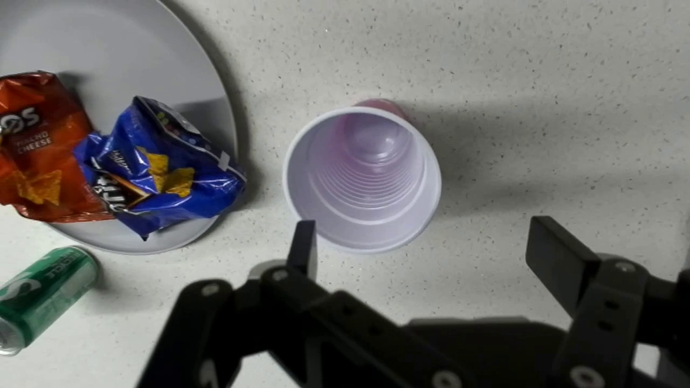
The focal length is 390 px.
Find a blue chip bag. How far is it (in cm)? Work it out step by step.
Position in the image: (164, 178)
Edge pixels: (117, 119), (198, 218)
Size in the image = sqrt((198 - 117)**2 + (218 - 119)**2) = 128 px
Actual size ~ 10.0 cm
Distance = focal length * actual size / size in the image = 390 * 10.0 / 128 = 30.5 cm
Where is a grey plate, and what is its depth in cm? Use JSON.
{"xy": [121, 49], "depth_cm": 33.3}
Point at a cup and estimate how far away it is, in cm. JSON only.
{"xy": [360, 168], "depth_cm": 33.5}
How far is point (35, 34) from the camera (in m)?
0.337
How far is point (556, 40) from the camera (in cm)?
29.2
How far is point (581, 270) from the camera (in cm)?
12.0
